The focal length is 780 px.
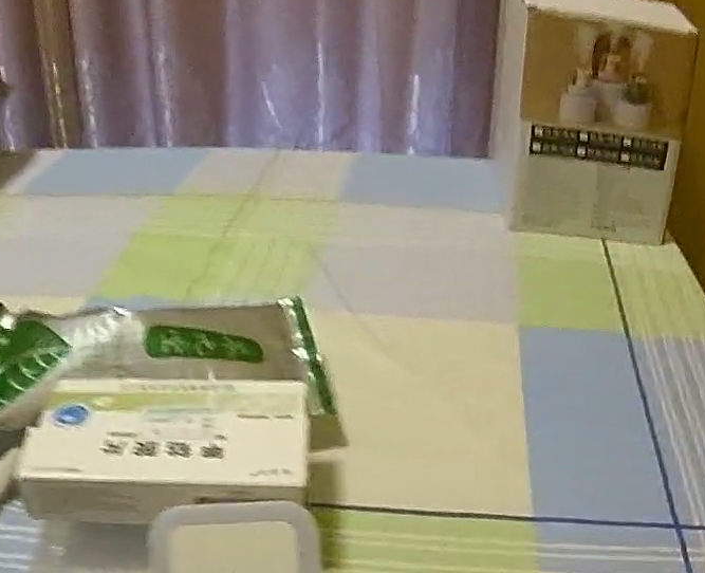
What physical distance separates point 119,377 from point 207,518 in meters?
0.120

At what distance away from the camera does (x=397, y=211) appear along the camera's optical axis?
654 mm

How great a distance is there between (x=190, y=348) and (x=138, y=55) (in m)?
1.351

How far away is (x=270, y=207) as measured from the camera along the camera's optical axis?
2.154ft

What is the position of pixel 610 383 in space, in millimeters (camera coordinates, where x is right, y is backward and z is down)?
(157, -459, 54)

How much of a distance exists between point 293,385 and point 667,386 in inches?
9.56

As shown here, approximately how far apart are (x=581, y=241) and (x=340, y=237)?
0.636ft

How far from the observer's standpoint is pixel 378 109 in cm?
162.6

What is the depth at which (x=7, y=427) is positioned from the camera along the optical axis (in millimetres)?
372

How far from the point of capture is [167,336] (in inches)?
15.28

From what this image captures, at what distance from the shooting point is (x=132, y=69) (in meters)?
1.591

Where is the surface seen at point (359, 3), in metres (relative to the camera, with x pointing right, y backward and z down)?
(0.023, -1.513, -0.570)

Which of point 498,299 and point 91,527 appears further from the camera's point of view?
point 498,299

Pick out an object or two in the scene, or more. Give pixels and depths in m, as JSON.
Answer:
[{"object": "medicine box", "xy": [172, 454], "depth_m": 0.316}, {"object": "tall white carton", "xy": [600, 110], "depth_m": 0.571}]

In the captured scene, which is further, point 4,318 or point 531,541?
point 4,318

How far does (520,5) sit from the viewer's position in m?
0.575

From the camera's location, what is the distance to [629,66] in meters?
0.551

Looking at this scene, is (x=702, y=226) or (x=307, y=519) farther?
(x=702, y=226)
